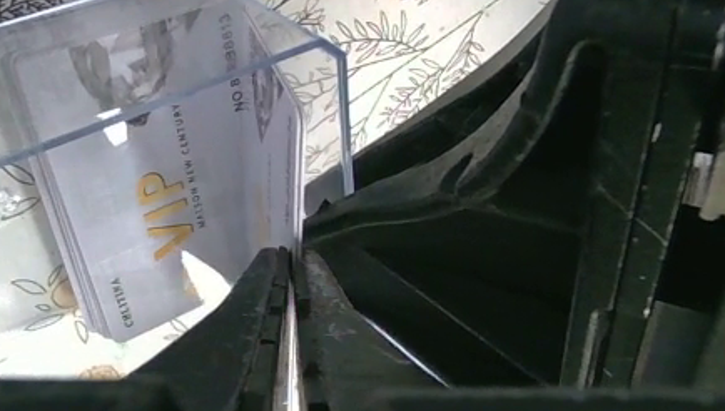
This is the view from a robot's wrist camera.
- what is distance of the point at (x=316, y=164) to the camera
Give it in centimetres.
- 23.7 centimetres
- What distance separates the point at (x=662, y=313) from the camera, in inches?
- 4.1 inches
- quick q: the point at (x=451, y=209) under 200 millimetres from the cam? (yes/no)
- yes
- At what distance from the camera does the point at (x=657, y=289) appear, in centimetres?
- 10.1 centimetres
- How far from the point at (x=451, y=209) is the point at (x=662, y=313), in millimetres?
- 33 millimetres
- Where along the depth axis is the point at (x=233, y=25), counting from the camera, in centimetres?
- 17.3 centimetres
